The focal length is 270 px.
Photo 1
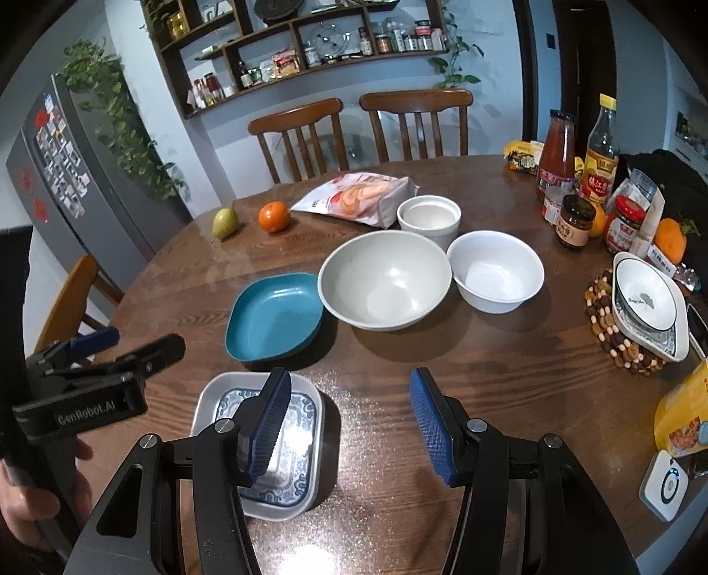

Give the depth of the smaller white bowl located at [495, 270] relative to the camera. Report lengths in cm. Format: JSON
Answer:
{"result_cm": 31.7}
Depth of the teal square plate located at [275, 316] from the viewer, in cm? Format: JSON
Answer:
{"result_cm": 34.7}
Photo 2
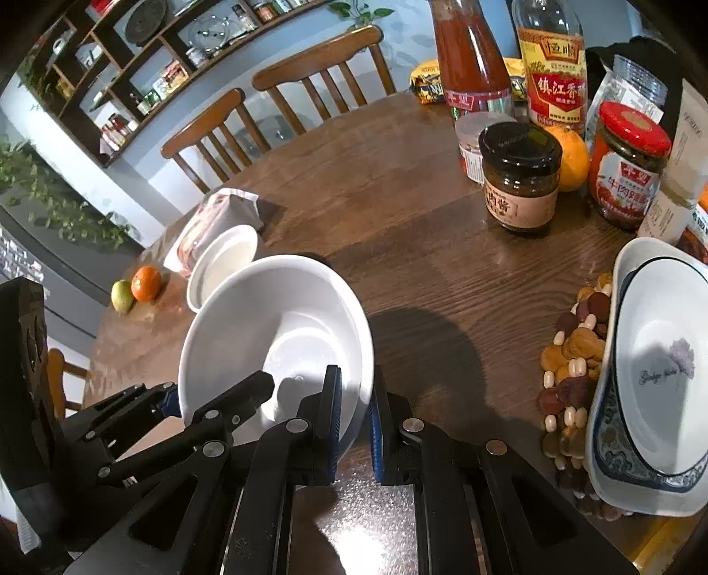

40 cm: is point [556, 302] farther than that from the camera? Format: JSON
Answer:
{"result": false}
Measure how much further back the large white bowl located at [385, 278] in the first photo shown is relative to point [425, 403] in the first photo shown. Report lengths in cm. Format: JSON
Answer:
{"result_cm": 23.8}
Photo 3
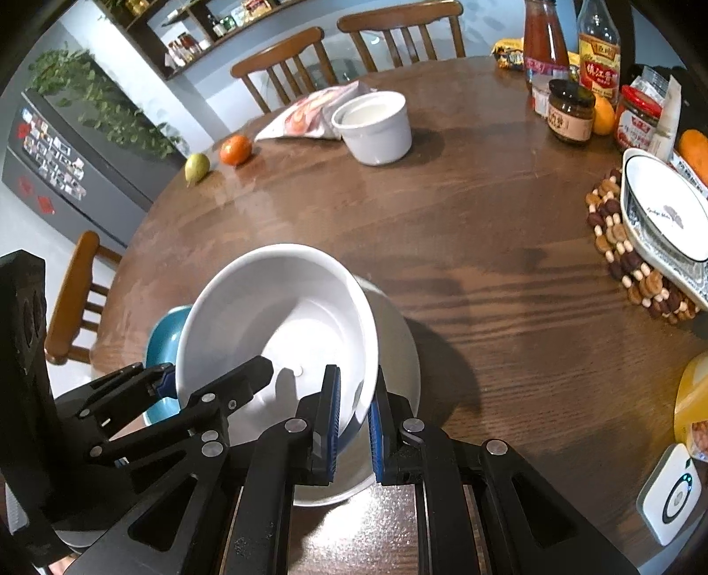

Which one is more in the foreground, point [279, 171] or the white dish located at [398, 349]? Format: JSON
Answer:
{"result": "white dish located at [398, 349]"}
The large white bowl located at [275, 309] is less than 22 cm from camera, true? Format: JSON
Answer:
{"result": true}
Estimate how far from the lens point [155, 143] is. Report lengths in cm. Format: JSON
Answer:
{"result_cm": 97.2}
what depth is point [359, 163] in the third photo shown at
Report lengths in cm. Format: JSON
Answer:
{"result_cm": 29.8}
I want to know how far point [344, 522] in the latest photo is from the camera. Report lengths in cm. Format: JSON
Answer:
{"result_cm": 14.9}
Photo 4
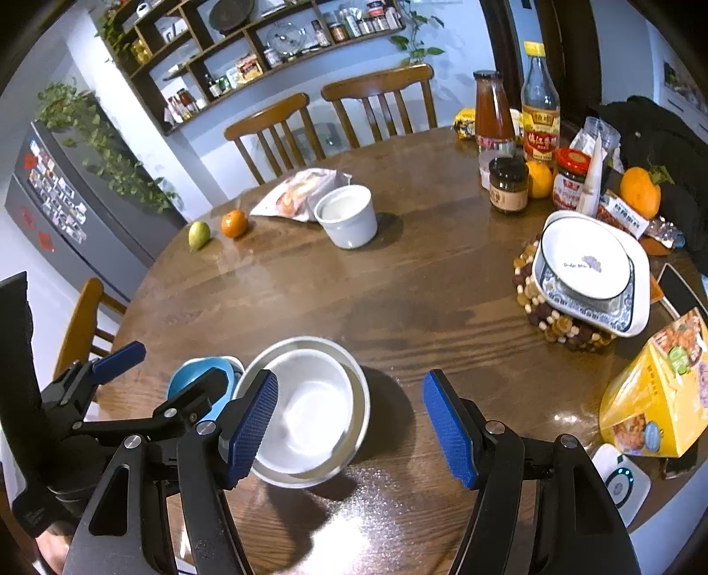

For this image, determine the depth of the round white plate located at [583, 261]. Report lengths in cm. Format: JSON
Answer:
{"result_cm": 21.8}
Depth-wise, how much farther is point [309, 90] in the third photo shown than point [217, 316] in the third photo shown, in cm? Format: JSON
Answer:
{"result_cm": 77.0}
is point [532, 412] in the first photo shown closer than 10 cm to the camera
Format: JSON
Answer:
{"result": false}
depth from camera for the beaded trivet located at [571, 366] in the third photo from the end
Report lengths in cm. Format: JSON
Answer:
{"result_cm": 10.9}
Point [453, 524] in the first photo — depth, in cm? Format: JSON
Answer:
{"result_cm": 16.1}
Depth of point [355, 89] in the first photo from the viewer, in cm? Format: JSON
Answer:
{"result_cm": 103.8}
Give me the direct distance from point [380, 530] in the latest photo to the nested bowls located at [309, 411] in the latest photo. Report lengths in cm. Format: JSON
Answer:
{"result_cm": 14.4}
